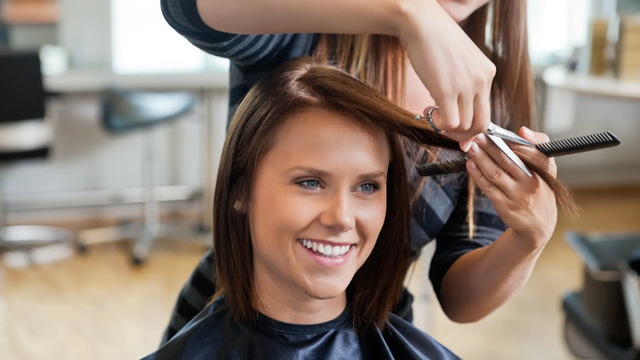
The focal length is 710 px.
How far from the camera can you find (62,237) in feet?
11.6

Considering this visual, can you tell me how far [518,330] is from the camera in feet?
9.05

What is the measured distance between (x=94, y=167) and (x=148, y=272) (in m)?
0.93

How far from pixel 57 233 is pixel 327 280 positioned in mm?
3015

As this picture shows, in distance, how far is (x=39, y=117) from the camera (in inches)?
123

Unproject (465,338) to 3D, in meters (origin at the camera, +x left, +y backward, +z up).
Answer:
(-0.55, -2.68, -0.60)

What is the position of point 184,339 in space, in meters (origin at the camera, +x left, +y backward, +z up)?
(0.18, -0.95, -0.21)

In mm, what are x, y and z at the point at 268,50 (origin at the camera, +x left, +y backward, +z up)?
(64, -875, 160)

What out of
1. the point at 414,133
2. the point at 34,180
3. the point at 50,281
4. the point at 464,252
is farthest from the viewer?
the point at 34,180

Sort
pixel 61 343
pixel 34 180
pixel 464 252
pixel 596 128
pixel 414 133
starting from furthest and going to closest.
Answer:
pixel 596 128
pixel 34 180
pixel 61 343
pixel 464 252
pixel 414 133

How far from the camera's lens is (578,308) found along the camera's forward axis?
211cm

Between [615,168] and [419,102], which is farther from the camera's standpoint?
[615,168]

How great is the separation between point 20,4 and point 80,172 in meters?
0.92

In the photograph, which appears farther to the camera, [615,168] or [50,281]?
[615,168]

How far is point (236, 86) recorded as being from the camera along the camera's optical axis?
3.14ft

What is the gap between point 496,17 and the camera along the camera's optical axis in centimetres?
98

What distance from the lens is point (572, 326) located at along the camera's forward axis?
214 cm

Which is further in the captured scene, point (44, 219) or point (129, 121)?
point (44, 219)

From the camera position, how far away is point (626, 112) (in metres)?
4.52

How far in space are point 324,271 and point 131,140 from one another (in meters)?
3.24

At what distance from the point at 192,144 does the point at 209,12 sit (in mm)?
3376

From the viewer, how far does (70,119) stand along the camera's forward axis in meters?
3.79

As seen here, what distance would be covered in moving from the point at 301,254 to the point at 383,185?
14cm
